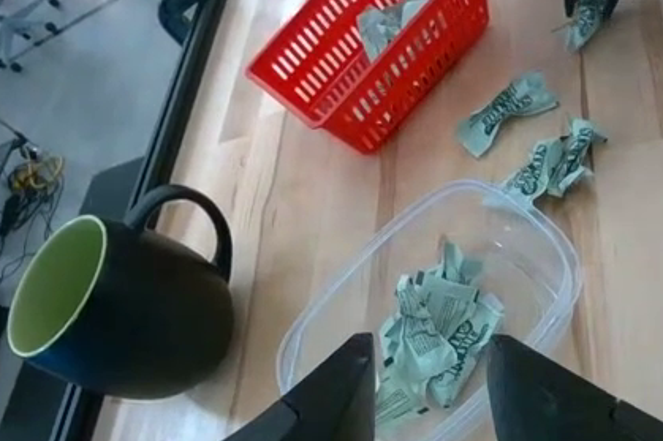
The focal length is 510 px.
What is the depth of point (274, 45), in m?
0.366
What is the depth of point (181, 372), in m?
0.305
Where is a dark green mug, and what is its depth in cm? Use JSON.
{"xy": [122, 309], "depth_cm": 27.0}
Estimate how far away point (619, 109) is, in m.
0.274
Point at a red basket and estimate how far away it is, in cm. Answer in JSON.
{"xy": [352, 95], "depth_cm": 30.3}
